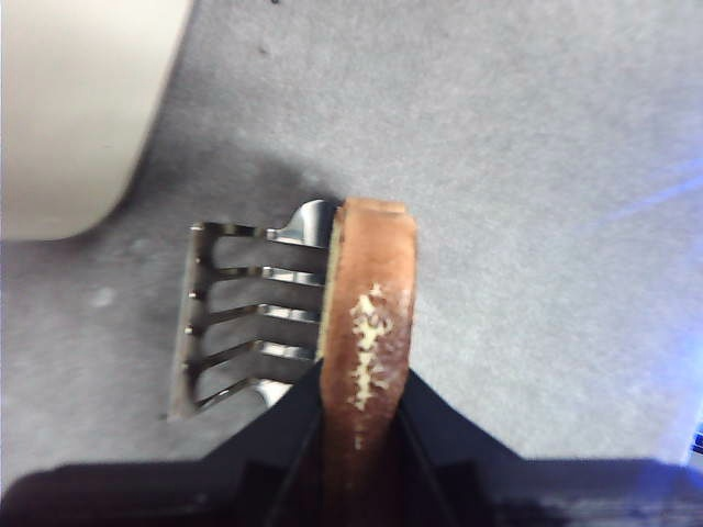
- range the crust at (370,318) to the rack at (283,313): 17 centimetres
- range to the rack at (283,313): 26 centimetres
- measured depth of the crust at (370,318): 9 centimetres
